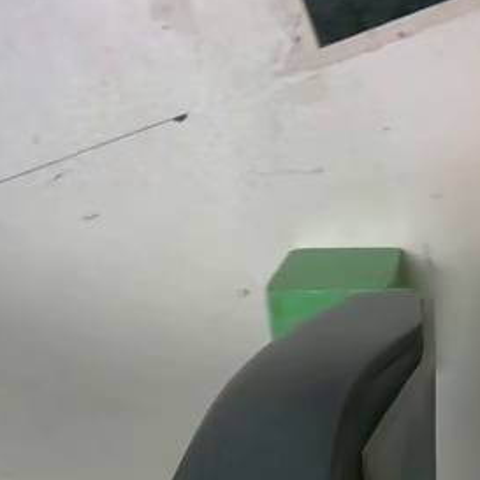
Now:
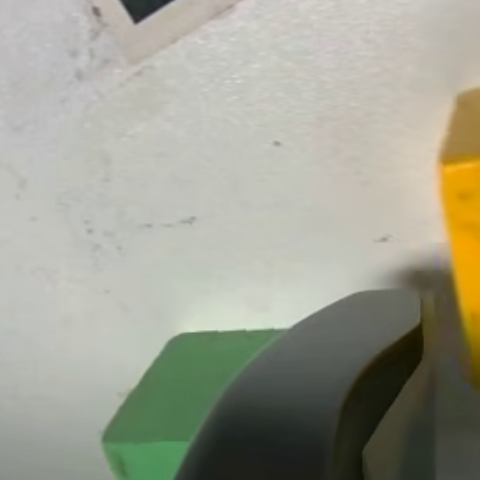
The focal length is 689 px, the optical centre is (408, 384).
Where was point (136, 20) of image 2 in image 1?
[320, 46]
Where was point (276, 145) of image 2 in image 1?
[386, 129]
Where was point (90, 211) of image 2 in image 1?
[256, 158]
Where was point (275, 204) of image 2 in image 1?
[377, 166]
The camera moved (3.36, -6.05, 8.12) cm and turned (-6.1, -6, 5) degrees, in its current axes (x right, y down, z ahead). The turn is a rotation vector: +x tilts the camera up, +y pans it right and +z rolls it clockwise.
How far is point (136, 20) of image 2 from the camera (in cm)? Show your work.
In image 1: (320, 46)
Lens distortion: small
Without the rotation = (320, 46) rotated by (6.1, 6, -5) degrees = (356, -40)
Parallax in x = 356 - 136 = 220 px
Pixels from centre = 356 - 408 = -52 px
Depth = (focal length * move right - pixels from centre * move ahead) / parallax = (689 * 3.36 - (-52) * 8.12) / 220 = (2315.04 - (-422.24)) / 220 = 2737.28 / 220 = 12.4 cm
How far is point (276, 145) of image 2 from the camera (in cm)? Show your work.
In image 1: (386, 129)
Lens distortion: small
Without the rotation = (386, 129) rotated by (6.1, 6, -5) degrees = (432, 42)
Parallax in x = 432 - 276 = 156 px
Pixels from centre = 432 - 408 = 24 px
Depth = (focal length * move right - pixels from centre * move ahead) / parallax = (689 * 3.36 - 24 * 8.12) / 156 = (2315.04 - 194.88) / 156 = 2120.16 / 156 = 13.6 cm
